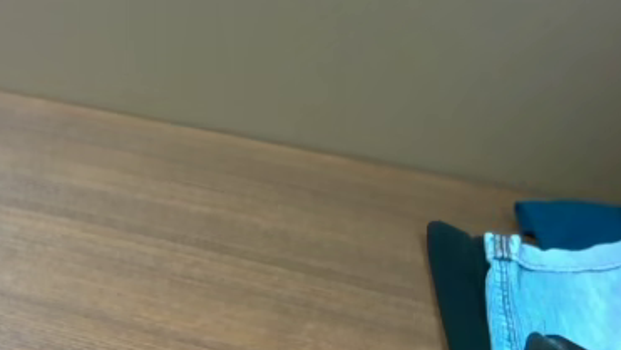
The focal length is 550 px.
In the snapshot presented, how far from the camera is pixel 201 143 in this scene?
0.602 metres

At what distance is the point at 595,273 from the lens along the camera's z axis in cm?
45.5

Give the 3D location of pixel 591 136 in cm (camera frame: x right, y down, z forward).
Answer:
(29.2, -4.1, 58.5)

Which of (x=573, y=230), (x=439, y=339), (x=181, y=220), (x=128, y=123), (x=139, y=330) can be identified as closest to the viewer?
(x=139, y=330)

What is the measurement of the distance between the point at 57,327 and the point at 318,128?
36.2 cm

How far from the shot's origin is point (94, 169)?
514 millimetres

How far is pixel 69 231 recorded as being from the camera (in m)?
0.422

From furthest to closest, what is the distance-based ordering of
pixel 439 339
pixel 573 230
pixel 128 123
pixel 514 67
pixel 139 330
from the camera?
pixel 128 123 > pixel 514 67 > pixel 573 230 > pixel 439 339 > pixel 139 330

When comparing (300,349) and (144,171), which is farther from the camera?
(144,171)

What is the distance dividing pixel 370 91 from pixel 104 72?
12.08 inches

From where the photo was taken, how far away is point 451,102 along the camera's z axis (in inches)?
23.06

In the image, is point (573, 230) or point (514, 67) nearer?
point (573, 230)

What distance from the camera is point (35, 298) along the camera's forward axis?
0.351m

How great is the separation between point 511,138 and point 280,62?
0.855ft

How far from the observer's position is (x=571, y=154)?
1.961 feet

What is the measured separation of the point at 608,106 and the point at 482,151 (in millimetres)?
128

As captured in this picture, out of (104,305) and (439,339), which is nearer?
(104,305)

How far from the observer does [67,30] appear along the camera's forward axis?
0.597 m

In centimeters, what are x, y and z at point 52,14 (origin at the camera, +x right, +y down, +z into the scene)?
(-29.2, -18.2, 58.9)

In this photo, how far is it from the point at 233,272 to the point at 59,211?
160 millimetres

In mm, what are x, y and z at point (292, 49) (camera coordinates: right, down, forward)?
(-21, -134, 577)

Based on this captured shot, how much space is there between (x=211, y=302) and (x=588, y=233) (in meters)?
0.347

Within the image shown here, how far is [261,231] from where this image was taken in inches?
18.45
